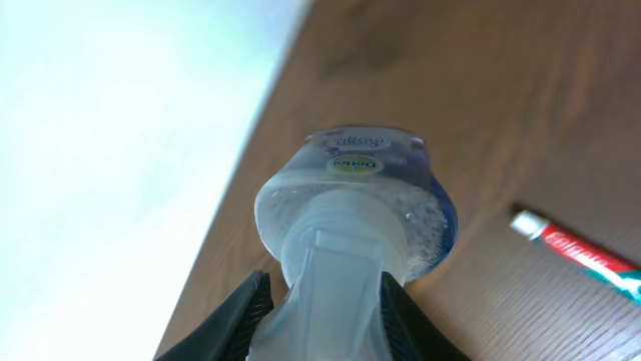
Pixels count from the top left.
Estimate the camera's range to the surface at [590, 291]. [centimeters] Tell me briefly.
30.4 cm from the camera.

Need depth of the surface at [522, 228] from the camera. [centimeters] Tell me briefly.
About 31.6 cm from the camera.

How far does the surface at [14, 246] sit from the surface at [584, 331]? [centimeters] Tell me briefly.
approx 59.0 cm

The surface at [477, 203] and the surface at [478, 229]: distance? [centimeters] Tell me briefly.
~2.9 cm

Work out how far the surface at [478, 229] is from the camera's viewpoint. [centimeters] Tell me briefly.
Depth: 35.4 cm.

